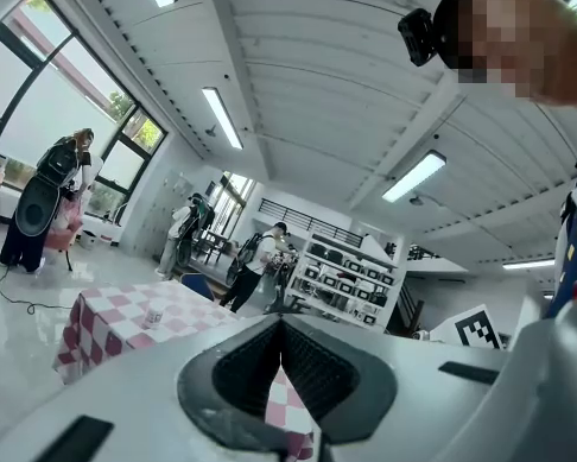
Relative to the camera, the container at 151,316 sits at a depth of 45 centimetres.
Looking through the camera, pixel 365,146 is about 221 centimetres away.
Measured from the camera, pixel 435,226 sits behind pixel 290,387 by 276 centimetres.
